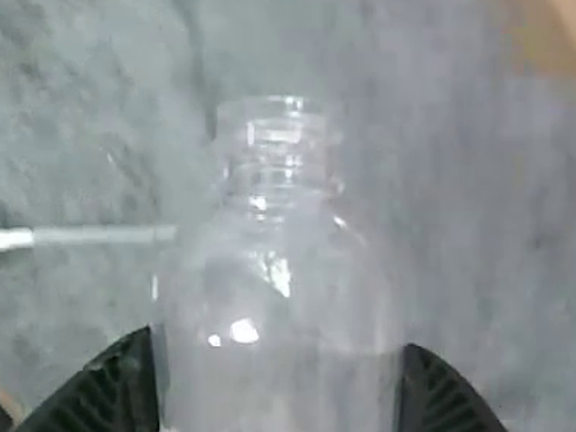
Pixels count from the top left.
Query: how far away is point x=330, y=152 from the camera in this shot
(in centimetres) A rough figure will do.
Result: 22 centimetres
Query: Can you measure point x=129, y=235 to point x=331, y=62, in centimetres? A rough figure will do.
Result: 8 centimetres
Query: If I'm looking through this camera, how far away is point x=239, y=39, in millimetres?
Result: 203 millimetres
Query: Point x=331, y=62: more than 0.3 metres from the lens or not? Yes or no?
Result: no
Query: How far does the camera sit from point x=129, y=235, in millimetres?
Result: 222 millimetres
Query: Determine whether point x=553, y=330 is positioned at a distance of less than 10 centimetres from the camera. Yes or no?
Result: no
